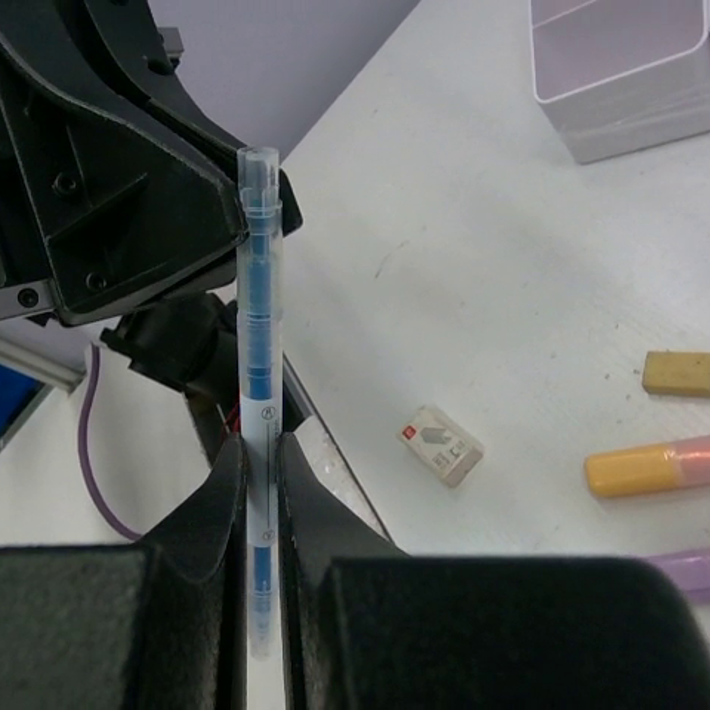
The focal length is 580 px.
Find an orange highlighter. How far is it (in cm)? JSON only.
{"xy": [658, 466], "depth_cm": 29.8}
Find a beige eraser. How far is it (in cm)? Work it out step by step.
Location: (682, 372)
Endpoints: (680, 395), (683, 351)
Size in pixels = sqrt((683 - 680)^2 + (395 - 351)^2) = 44 px
Real size ≈ 2.5 cm
Distance = focal length * real size / size in pixels = 580 * 2.5 / 44 = 33.0 cm
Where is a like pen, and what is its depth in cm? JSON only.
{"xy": [259, 296], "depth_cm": 12.3}
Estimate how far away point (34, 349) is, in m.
0.800
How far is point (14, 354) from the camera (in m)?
0.784
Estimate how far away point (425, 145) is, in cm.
54.5
